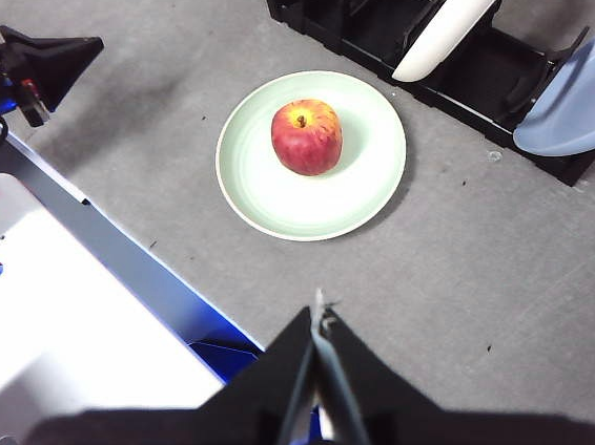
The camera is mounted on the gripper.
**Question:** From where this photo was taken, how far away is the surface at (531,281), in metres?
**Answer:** 0.44

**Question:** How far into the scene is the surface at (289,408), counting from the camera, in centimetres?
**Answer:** 8

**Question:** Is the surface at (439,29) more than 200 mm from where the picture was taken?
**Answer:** yes

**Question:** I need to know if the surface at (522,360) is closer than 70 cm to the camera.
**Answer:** yes

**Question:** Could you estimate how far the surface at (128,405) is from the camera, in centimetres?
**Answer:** 46

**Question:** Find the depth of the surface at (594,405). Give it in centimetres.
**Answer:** 39

